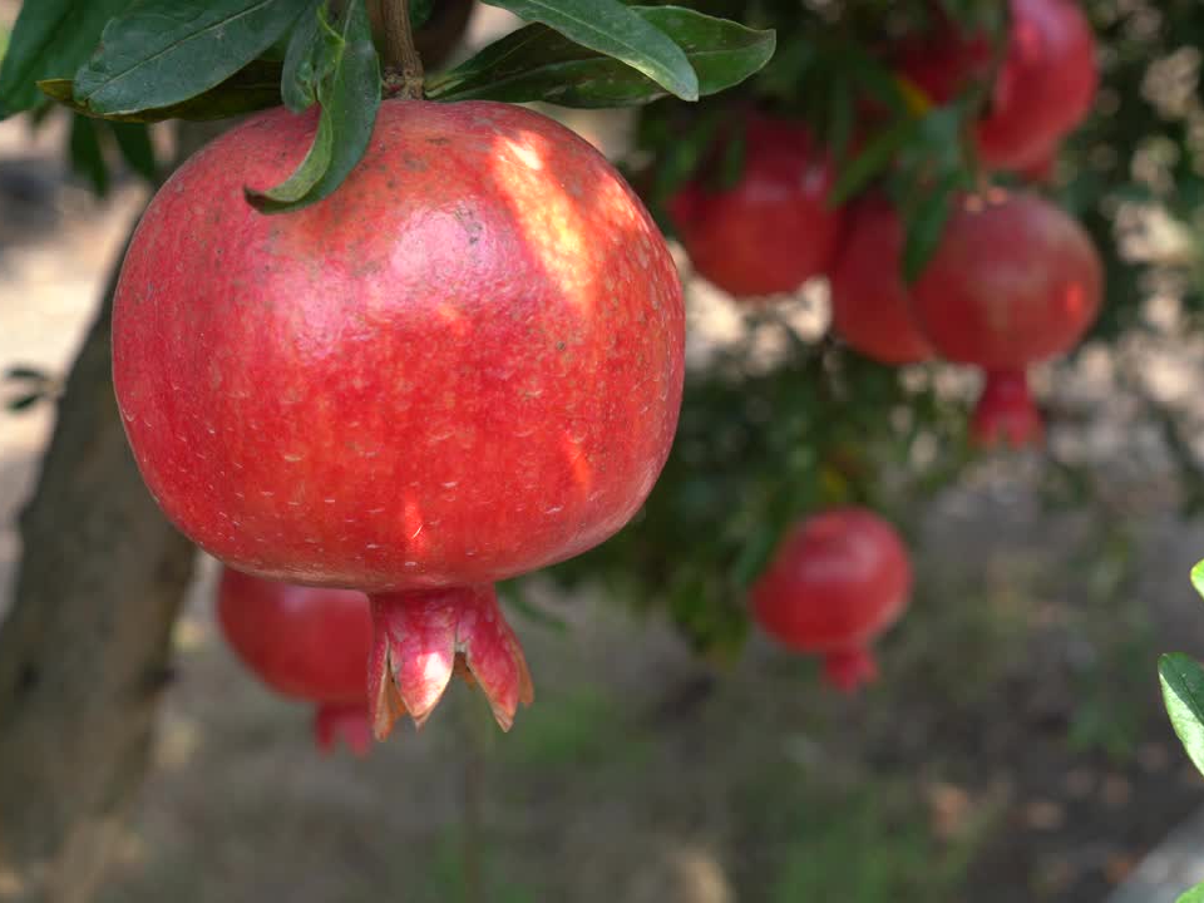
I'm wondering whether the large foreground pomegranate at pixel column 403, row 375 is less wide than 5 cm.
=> nope
